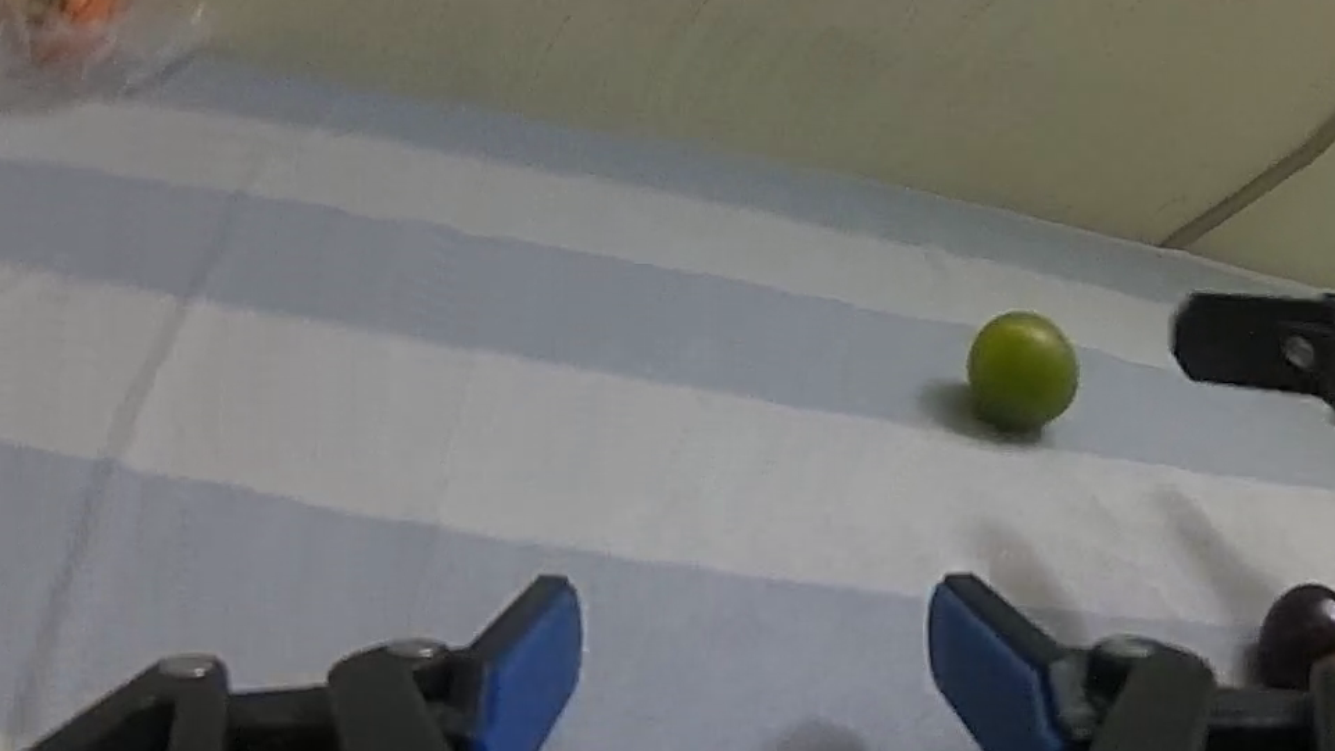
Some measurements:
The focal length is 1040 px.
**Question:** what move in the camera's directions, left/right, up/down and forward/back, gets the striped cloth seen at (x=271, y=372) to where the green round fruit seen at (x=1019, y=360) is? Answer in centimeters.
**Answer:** 16.8 centimetres to the right, 0.3 centimetres up and 5.0 centimetres forward

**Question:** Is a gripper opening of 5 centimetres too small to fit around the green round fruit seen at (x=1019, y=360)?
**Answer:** no

